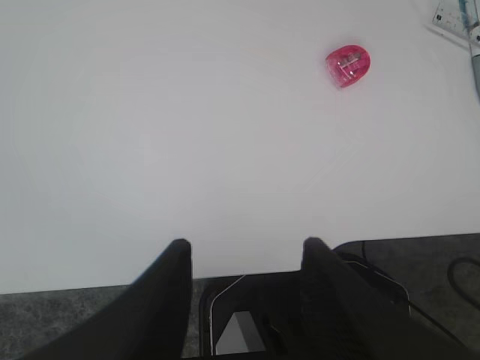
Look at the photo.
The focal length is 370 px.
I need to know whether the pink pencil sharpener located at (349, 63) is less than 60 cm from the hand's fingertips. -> yes
